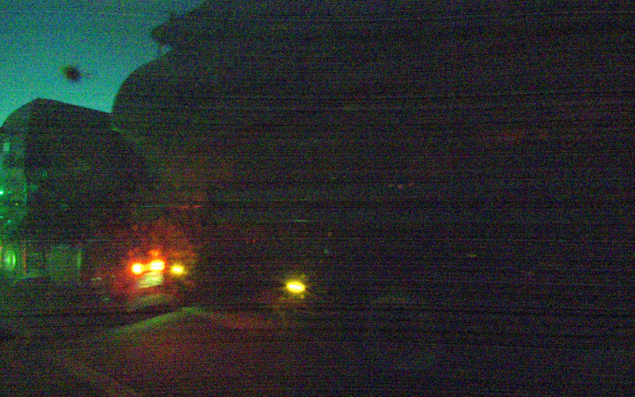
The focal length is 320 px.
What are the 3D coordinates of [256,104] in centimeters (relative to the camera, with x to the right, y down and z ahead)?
(-58, -90, 304)

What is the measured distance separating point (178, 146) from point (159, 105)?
53cm

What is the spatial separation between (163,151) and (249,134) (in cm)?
230

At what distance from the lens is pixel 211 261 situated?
4381 millimetres

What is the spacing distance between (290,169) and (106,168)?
17.7 feet

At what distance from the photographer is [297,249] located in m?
3.48

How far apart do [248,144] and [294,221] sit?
0.94 metres

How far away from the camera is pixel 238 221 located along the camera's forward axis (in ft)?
11.7

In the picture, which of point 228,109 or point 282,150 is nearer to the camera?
point 282,150

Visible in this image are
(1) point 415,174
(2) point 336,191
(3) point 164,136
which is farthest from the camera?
(3) point 164,136

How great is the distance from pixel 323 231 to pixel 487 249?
4.14ft

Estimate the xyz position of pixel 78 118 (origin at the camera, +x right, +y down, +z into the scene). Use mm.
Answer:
(-4574, -1576, 6211)

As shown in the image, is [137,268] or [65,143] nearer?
[137,268]

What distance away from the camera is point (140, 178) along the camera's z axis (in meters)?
7.24

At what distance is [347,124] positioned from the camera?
2.60 meters

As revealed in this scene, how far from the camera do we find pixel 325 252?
10.8 feet

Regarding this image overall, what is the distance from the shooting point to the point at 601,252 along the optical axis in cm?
209

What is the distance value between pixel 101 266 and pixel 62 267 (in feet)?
5.74

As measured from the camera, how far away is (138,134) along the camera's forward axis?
285 inches

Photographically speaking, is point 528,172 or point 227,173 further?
point 227,173

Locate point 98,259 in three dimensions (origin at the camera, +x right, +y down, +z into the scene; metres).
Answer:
(-3.13, 0.76, 4.64)

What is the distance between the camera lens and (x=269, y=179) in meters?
3.20

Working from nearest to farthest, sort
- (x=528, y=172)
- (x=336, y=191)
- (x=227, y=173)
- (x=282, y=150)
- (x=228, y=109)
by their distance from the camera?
(x=528, y=172) → (x=336, y=191) → (x=282, y=150) → (x=228, y=109) → (x=227, y=173)
